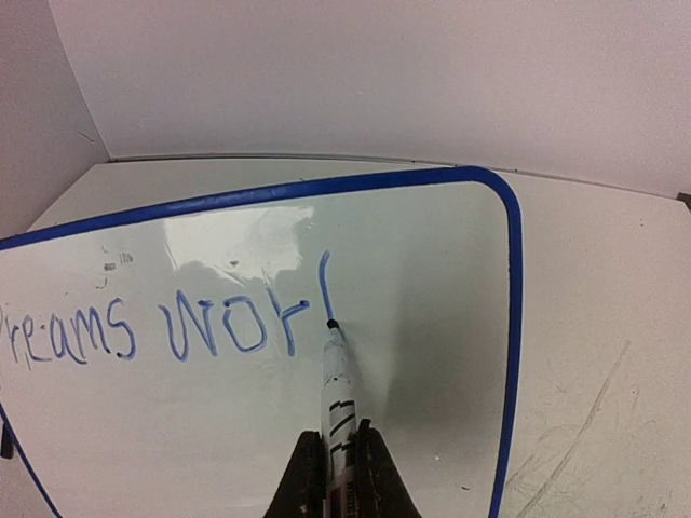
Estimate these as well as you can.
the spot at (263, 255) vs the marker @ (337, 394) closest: The marker @ (337, 394).
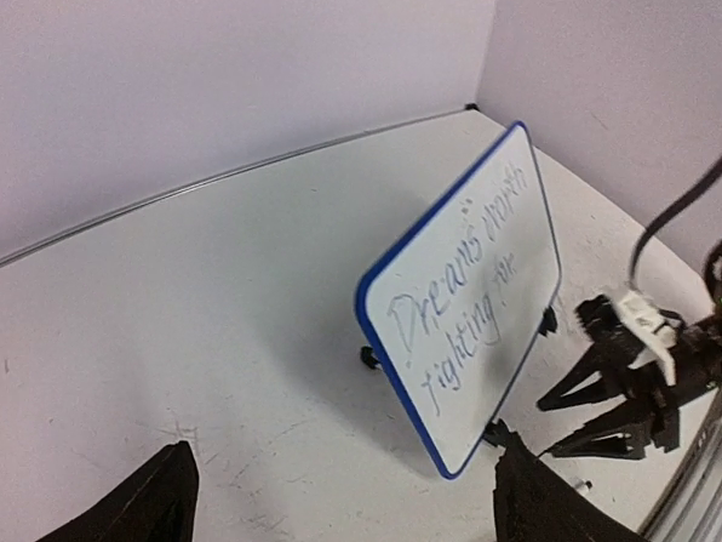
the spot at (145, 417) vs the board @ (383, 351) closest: The board @ (383, 351).
